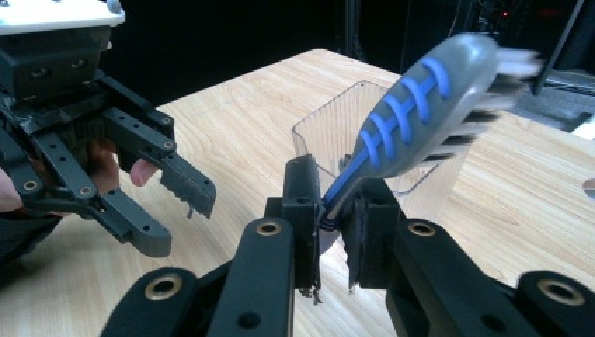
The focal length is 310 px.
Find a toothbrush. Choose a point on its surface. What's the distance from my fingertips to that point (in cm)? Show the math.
Where the fingertips would meet: pixel (321, 186), depth ≈ 11.2 cm
Toothbrush: pixel (462, 83), depth ≈ 5.0 cm
Forward = object depth - fingertip depth = 5.0 - 11.2 = -6.2 cm
Right of the fingertips ≈ 1.8 cm
Down from the fingertips ≈ -2.0 cm
Total distance = sqrt(forward^2 + right^2 + down^2) = sqrt((-6.2)^2 + 1.8^2 + (-2.0)^2) = 6.8 cm
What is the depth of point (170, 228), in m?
0.318
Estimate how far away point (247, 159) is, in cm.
39.8
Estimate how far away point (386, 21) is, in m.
1.447
